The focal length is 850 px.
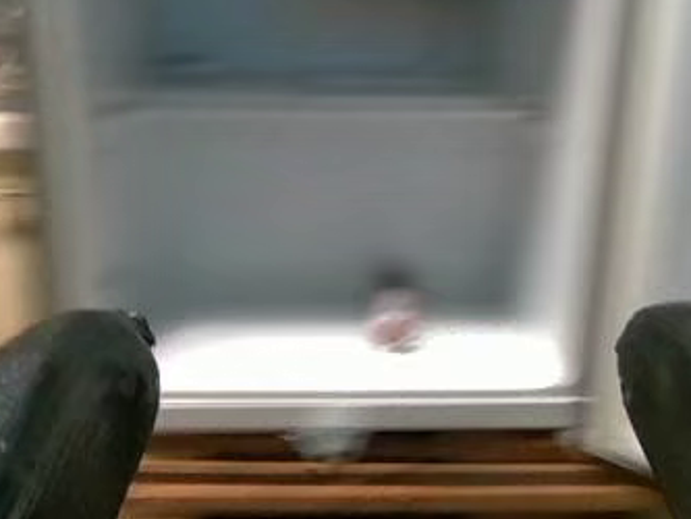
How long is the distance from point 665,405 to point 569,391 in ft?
1.744

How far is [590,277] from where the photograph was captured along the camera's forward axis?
560 millimetres

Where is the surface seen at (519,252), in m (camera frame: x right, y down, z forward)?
(0.145, -0.005, 0.706)

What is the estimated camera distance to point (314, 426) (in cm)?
60.4

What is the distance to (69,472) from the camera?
71 millimetres

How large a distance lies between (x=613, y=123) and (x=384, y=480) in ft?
0.932

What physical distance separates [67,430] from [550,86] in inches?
23.94

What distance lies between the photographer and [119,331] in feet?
0.296

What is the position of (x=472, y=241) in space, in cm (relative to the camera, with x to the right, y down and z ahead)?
(11.6, -1.5, 77.4)

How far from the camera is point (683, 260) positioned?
0.483m

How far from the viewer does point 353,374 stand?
624 mm

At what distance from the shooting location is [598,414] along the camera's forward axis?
1.832 feet

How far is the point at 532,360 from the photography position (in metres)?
0.649

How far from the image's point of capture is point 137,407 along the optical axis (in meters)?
0.094

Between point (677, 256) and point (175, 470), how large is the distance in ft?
1.176

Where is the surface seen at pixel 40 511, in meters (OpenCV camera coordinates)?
(-0.024, 0.020, 0.065)

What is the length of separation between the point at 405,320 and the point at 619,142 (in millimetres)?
229
